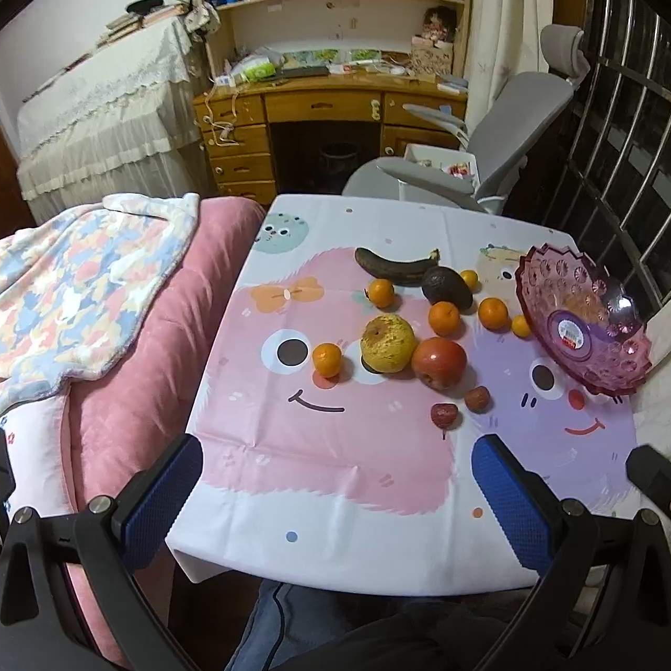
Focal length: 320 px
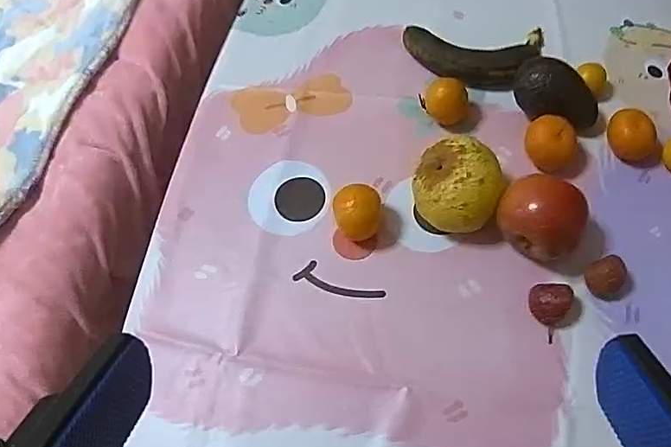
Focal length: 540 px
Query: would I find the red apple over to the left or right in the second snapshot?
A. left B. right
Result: B.
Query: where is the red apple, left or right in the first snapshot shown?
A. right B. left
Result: A.
